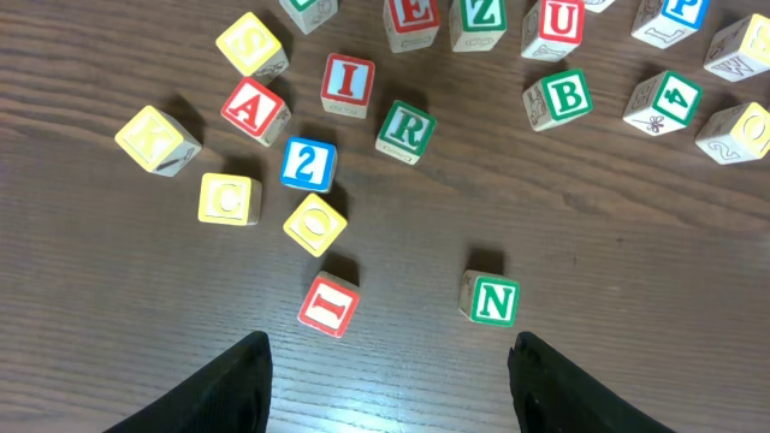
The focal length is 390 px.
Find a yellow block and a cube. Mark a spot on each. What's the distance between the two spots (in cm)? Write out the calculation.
Yellow block: pixel (247, 42), depth ≈ 24.0 cm
Cube: pixel (153, 138), depth ≈ 23.5 cm
Offset in the image plane ≈ 8.2 cm
Depth offset = 24.0 - 23.5 = 0.5 cm
Total distance = sqrt(offset in the image plane^2 + depth offset^2) = sqrt(8.2^2 + 0.5^2) = 8.2 cm
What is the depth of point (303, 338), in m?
0.27
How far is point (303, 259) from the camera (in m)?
0.27
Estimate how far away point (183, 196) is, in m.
0.27
